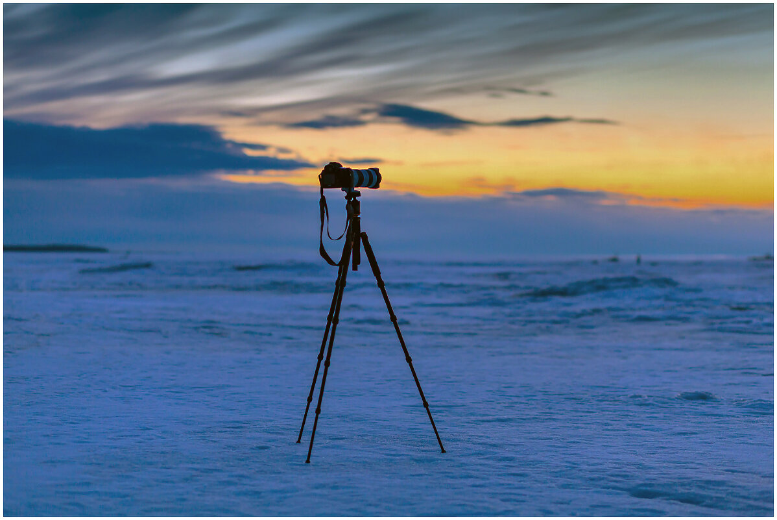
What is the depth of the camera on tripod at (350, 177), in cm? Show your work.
Edge pixels: (319, 175), (381, 176)
Real size: about 39.2 cm
Apparent size = sqrt((381 - 319)^2 + (176 - 175)^2) = 62 px
Focal length: about 690 px
Depth = focal length * real size / apparent size = 690 * 39.2 / 62 = 436.3 cm
